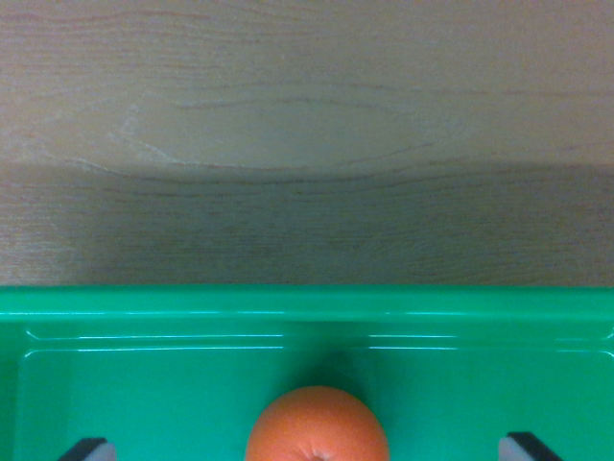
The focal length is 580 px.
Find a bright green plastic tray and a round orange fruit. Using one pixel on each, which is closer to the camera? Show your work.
Bright green plastic tray: at (307, 303), depth ≈ 21.6 cm
Round orange fruit: at (318, 424), depth ≈ 27.4 cm
Compare the depths: 21.6 < 27.4
Closer to the camera: bright green plastic tray
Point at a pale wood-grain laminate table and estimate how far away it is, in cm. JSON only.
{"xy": [307, 125], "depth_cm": 35.4}
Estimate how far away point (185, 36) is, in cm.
36.1
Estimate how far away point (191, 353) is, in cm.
34.0
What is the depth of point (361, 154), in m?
0.352
